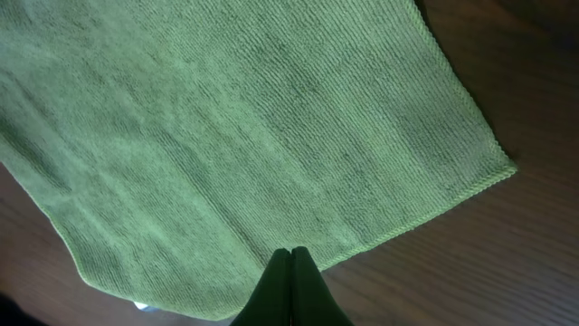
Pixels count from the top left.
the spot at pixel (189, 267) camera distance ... 229 mm.
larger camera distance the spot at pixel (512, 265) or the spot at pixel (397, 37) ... The spot at pixel (512, 265).
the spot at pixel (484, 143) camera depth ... 151 mm.
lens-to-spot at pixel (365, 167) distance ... 170 mm.
